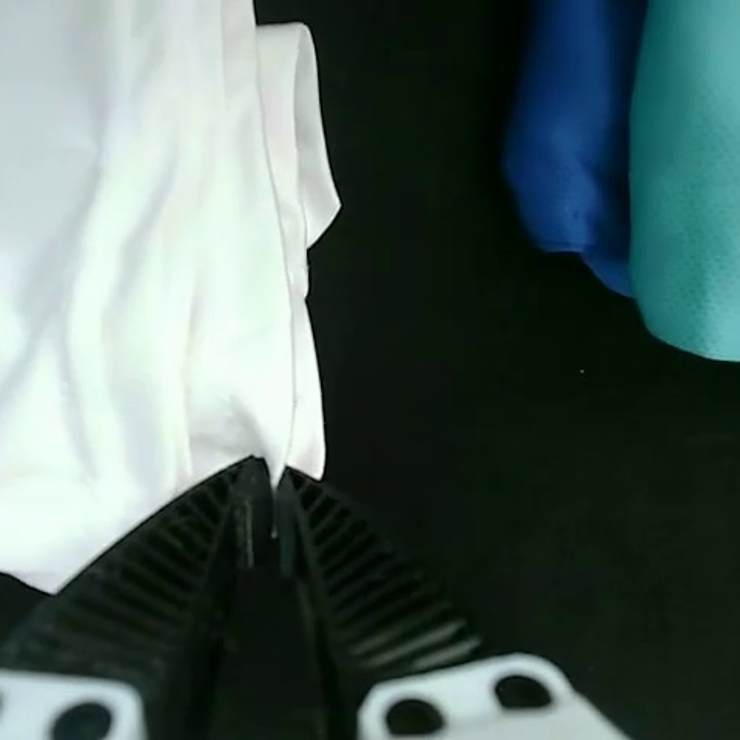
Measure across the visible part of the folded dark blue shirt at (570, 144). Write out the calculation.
True size ≈ 2.6 cm
Edges: (507, 141), (628, 147)
Size in pixels = √((628 − 507)² + (147 − 141)²) = 121 px
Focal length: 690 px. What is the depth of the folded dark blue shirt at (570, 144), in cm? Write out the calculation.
Depth = focal length × true size ÷ size in pixels = 690 × 2.6 ÷ 121 = 14.8 cm
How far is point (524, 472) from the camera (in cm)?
19.0
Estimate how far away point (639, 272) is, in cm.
14.5
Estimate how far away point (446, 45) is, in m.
0.163
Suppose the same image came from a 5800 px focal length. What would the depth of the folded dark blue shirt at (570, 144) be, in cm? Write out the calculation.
Depth = focal length × true size ÷ size in pixels = 5800 × 2.6 ÷ 121 = 124.6 cm
